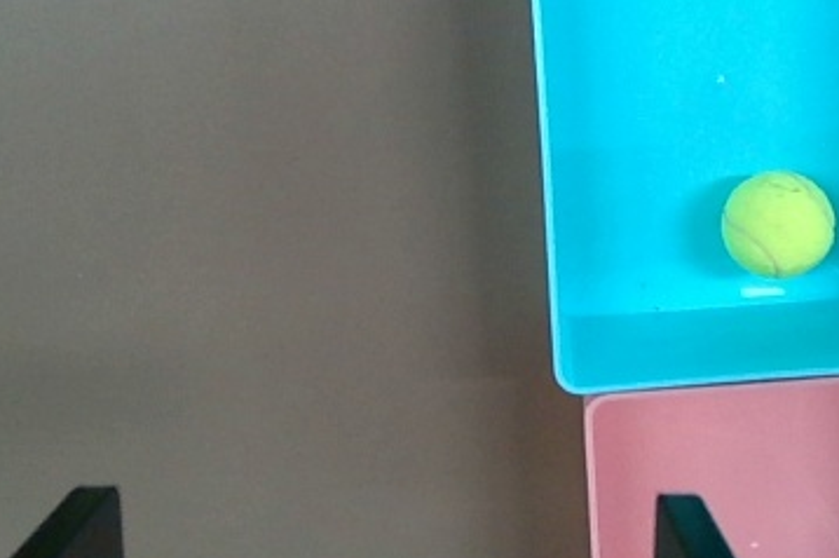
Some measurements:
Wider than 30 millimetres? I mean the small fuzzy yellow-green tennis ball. Yes.
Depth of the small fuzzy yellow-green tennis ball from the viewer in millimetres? 534
